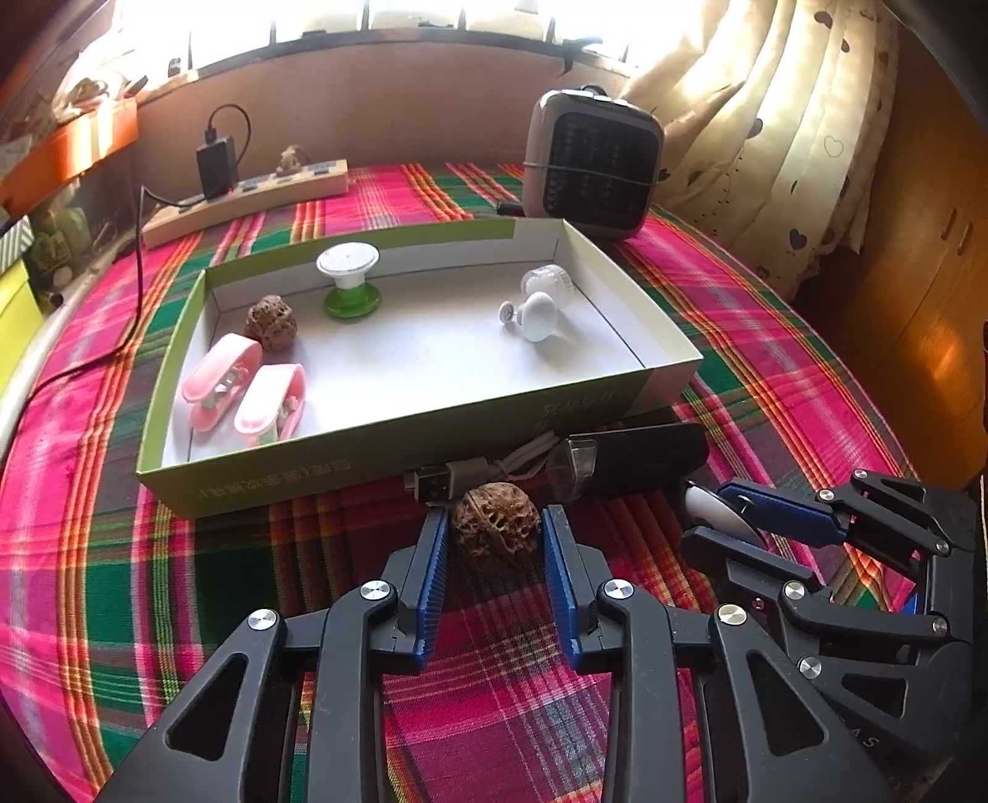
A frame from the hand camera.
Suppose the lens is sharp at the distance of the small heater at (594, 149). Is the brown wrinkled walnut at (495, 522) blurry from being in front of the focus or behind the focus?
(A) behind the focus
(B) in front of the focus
B
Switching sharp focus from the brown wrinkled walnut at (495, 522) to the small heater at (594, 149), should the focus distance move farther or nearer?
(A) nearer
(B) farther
B
